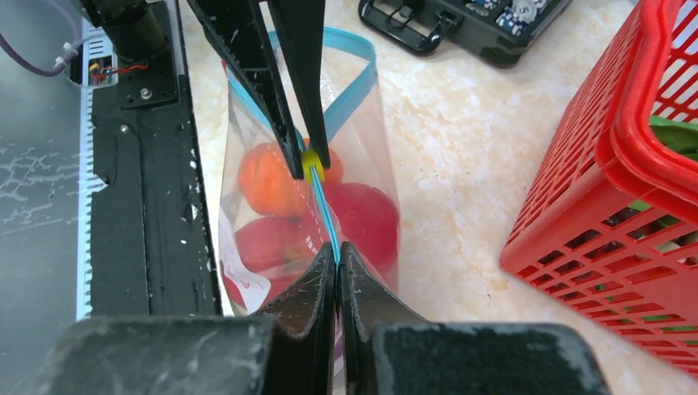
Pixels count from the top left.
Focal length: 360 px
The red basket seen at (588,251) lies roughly 20 centimeters from the fingertips.
